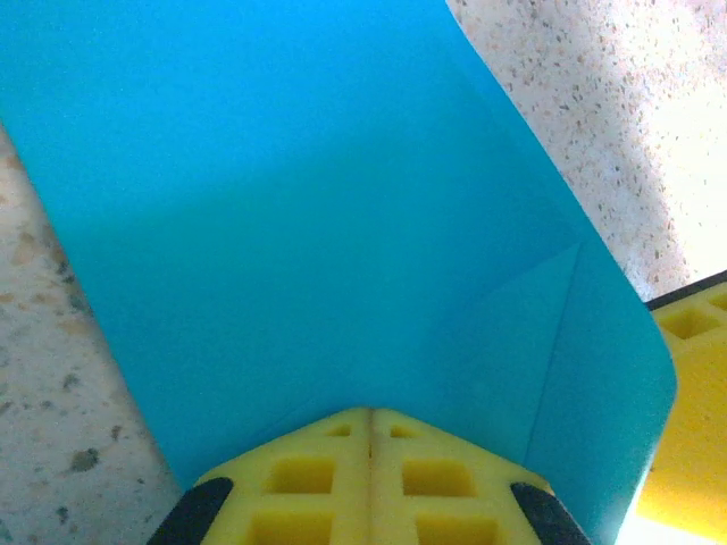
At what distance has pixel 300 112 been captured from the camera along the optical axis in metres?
0.09

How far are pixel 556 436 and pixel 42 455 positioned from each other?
93mm

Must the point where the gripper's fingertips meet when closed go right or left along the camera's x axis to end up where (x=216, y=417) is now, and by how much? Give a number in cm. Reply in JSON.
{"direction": "left", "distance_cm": 2.7}

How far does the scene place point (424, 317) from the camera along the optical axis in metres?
0.11

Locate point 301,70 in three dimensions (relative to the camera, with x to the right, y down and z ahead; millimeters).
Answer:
(-13, -41, 90)

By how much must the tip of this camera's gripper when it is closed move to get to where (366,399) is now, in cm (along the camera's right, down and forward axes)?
(-0.1, -0.7, 0.3)

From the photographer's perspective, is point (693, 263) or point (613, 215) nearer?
point (613, 215)

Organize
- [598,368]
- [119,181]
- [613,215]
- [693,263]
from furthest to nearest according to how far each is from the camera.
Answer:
1. [693,263]
2. [613,215]
3. [598,368]
4. [119,181]

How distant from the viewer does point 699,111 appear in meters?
0.21

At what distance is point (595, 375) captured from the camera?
0.299 feet

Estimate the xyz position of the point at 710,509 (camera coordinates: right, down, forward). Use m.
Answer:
(0.068, 0.047, 0.086)

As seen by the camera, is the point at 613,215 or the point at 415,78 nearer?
the point at 415,78

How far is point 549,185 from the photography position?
134 mm

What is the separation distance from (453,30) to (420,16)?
0.038 feet

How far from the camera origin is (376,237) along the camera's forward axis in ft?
0.32

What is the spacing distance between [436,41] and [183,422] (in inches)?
4.11

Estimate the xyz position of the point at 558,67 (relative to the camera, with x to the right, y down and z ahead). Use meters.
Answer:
(0.065, -0.068, 0.145)

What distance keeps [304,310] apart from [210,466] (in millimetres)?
33

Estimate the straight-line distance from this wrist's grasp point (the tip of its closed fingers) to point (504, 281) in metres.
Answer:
0.06

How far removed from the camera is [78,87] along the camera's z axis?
68 millimetres

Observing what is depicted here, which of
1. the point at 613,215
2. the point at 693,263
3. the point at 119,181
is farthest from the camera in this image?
the point at 693,263

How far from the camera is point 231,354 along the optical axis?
80 mm

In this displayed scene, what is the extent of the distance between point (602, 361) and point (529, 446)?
0.02m

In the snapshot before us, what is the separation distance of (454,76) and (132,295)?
9.3 cm

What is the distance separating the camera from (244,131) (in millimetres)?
83

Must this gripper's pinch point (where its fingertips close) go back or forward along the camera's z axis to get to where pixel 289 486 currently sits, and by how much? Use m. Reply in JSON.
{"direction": "back", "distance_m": 0.020}
